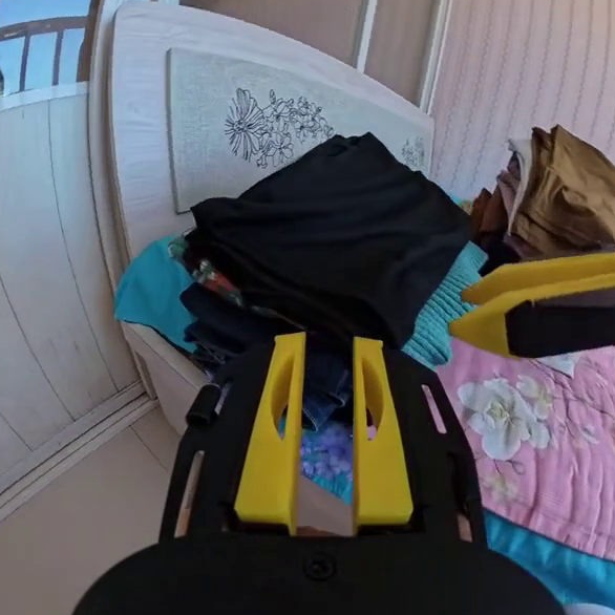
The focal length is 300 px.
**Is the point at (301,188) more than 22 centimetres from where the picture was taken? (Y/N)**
Y

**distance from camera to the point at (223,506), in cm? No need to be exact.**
6 centimetres

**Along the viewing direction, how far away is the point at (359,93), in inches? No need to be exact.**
43 inches

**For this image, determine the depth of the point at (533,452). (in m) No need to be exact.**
0.33 metres

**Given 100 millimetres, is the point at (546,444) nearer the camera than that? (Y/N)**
N

